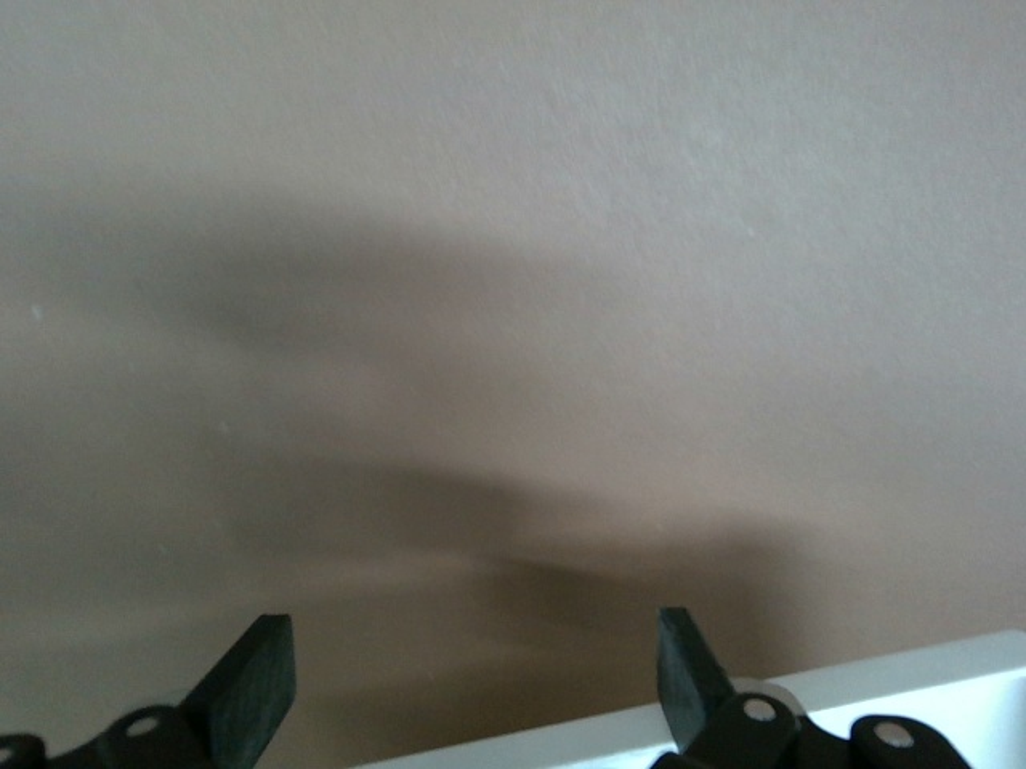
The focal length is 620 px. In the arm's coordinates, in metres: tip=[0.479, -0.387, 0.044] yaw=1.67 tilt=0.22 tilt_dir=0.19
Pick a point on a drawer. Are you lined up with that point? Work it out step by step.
Drawer: at (896, 681)
Going straight down, the gripper lands at: (484, 529)
Error right in the image ≈ 0.098 m
Error up in the image ≈ 0.000 m
Image right, in the arm's axes = (cos(yaw), sin(yaw)) = (cos(1.67), sin(1.67)) = (-0.099, 0.995)
Image up, in the arm's axes = (-sin(yaw), cos(yaw)) = (-0.995, -0.099)
Move = error right · image right + error up · image up = 0.098 · (-0.099, 0.995) + 0.000 · (-0.995, -0.099) = (-0.010, 0.098) m
New position = tip + move = (0.479, -0.387) + (-0.010, 0.098) = (0.469, -0.289) m
Distance to move = √((-0.010)² + 0.098²) = 0.099 m
Lined up (within 0.02 m)? 0.099 ≥ 0.02, so no
